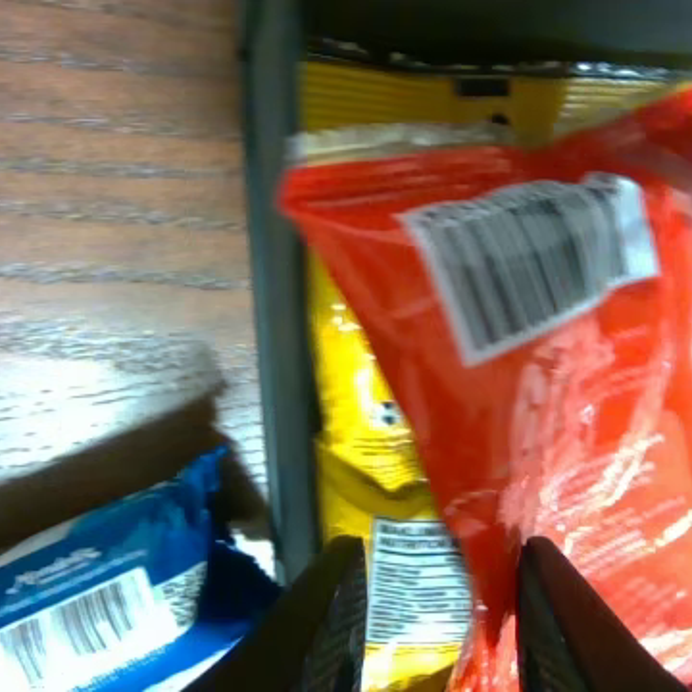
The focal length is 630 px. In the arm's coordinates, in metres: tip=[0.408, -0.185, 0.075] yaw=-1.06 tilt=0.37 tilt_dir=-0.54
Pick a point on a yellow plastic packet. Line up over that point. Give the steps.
Yellow plastic packet: at (345, 406)
Where the gripper would land: (364, 445)
Offset right in the image ≈ -0.004 m
Offset up in the image ≈ 0.010 m
Image right, in the arm's axes = (cos(yaw), sin(yaw)) = (cos(-1.06), sin(-1.06)) = (0.489, -0.872)
Image up, in the arm's axes = (-sin(yaw), cos(yaw)) = (0.872, 0.489)
Move = offset right × image right + offset up × image up = -0.004 × (0.489, -0.872) + 0.010 × (0.872, 0.489) = (0.007, 0.008) m
Goal = tip + move = (0.408, -0.185) + (0.007, 0.008) = (0.415, -0.177) m
Length of the move = √(0.007² + 0.008²) = 0.011 m
Already lined up (within 0.02 m)? 0.011 < 0.02, so yes
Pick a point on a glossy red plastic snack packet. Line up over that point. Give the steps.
Glossy red plastic snack packet: at (585, 423)
Where the gripper would land: (364, 445)
Offset right in the image ≈ 0.026 m
Offset up in the image ≈ 0.020 m
Image right, in the arm's axes = (cos(yaw), sin(yaw)) = (cos(-1.06), sin(-1.06)) = (0.489, -0.872)
Image up, in the arm's axes = (-sin(yaw), cos(yaw)) = (0.872, 0.489)
Move = offset right × image right + offset up × image up = 0.026 × (0.489, -0.872) + 0.020 × (0.872, 0.489) = (0.030, -0.013) m
Goal = tip + move = (0.408, -0.185) + (0.030, -0.013) = (0.438, -0.198) m
Length of the move = √(0.030² + (-0.013)²) = 0.033 m
Already lined up (within 0.02 m)? 0.033 ≥ 0.02, so no
